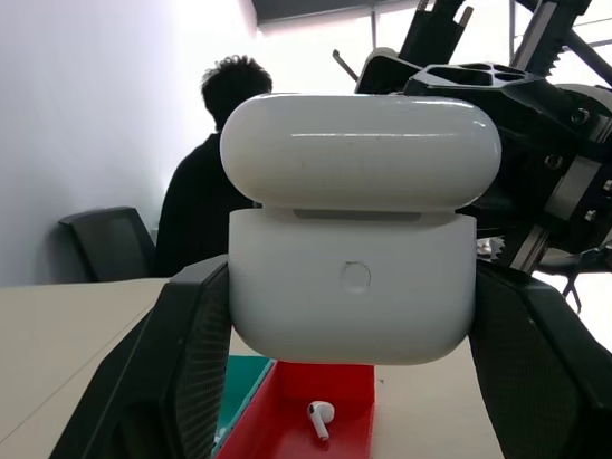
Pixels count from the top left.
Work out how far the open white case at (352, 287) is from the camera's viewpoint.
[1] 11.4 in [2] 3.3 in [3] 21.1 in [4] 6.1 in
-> [2]
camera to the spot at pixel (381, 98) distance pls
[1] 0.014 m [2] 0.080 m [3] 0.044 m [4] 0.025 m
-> [2]
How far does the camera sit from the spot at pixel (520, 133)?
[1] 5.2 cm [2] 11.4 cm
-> [2]
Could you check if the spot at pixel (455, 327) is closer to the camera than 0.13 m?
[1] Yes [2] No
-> [1]
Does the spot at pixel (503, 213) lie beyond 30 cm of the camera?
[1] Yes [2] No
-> [2]
